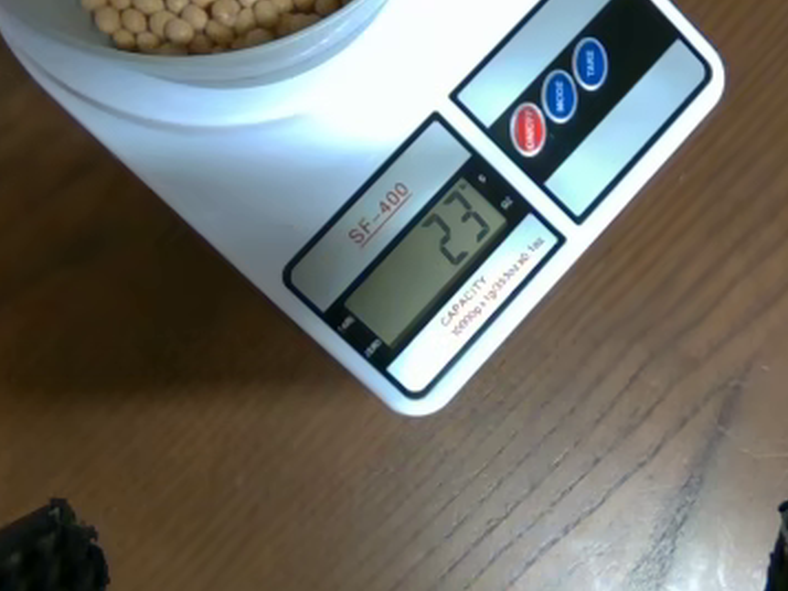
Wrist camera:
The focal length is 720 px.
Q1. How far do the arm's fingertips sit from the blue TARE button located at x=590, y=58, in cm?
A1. 17.3

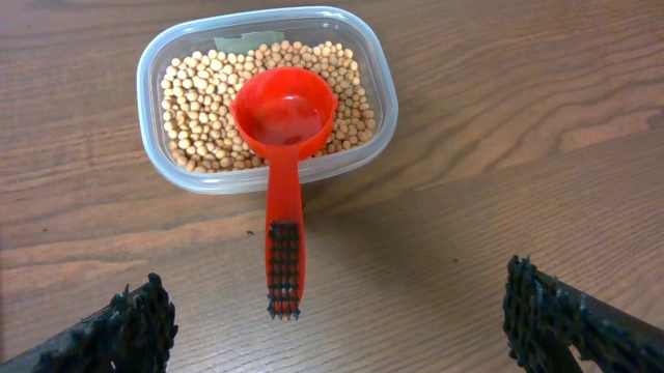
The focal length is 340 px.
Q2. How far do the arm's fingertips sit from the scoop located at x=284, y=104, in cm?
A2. 17.3

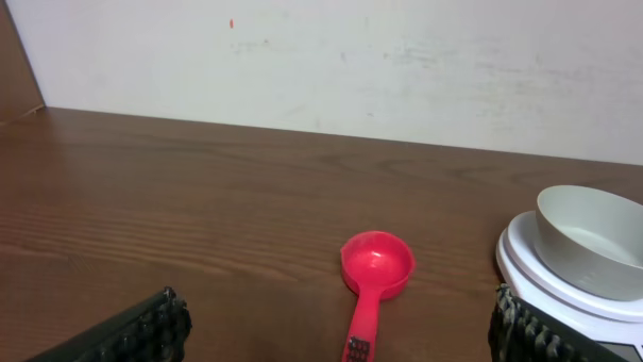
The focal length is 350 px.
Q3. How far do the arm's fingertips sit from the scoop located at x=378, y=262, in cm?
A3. 23.4

